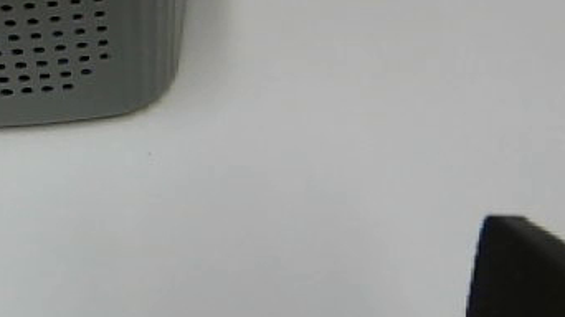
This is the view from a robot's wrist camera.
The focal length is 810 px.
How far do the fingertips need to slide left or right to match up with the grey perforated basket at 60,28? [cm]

left: 4.8 centimetres

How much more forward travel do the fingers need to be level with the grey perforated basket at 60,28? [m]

0.260 metres

